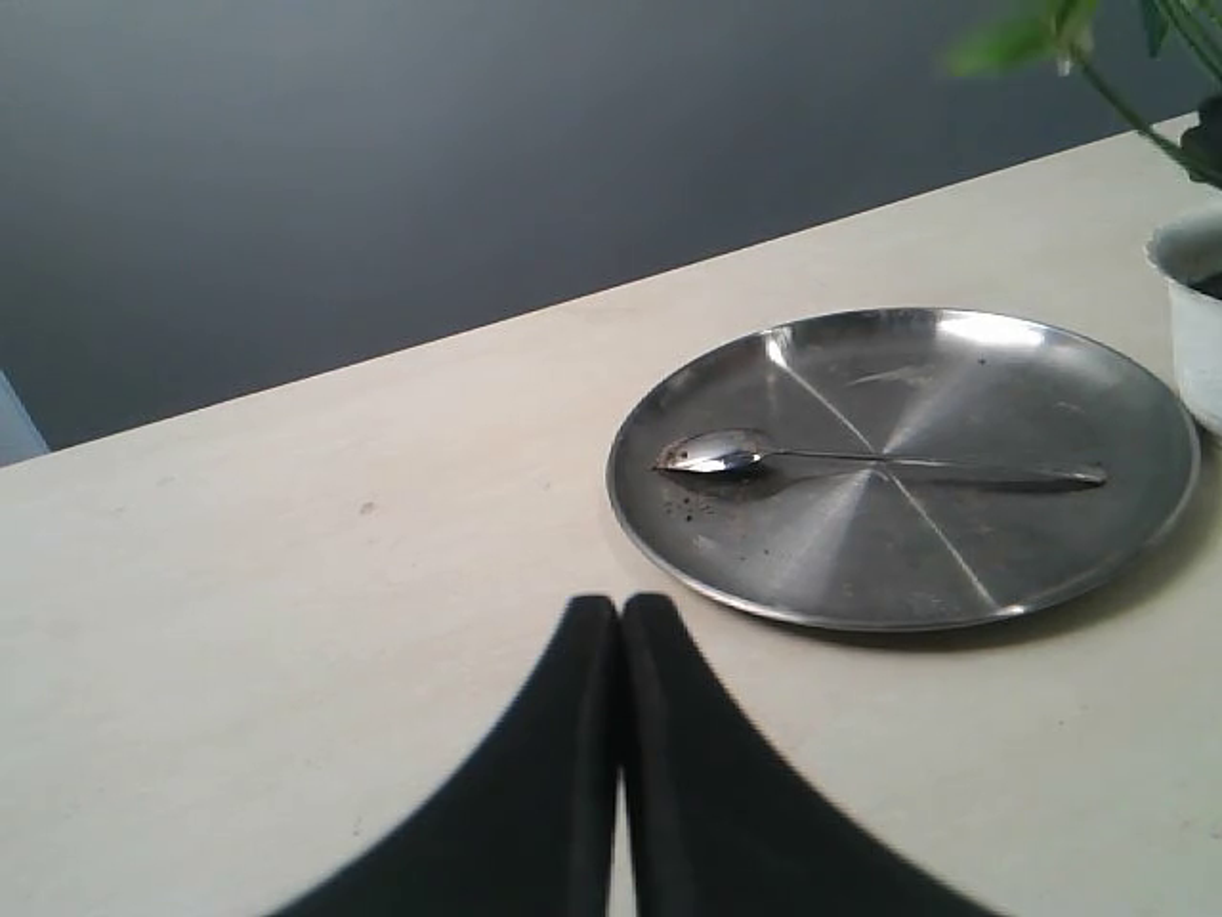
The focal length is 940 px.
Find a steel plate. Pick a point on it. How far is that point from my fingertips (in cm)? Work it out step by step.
Where the fingertips would meet: at (620, 666), depth ≈ 12.0 cm
Steel plate: at (833, 545), depth ≈ 41.6 cm
Forward = object depth - fingertip depth = 41.6 - 12.0 = 29.6 cm
Right of the fingertips ≈ 9.8 cm
Down from the fingertips ≈ 2.5 cm
Distance = √(forward² + right² + down²) = √(29.6² + 9.8² + 2.5²) = 31.3 cm
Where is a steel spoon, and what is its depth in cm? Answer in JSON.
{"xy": [722, 449], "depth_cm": 48.1}
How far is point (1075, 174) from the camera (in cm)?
75.4
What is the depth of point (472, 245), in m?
1.004
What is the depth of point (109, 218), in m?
0.923
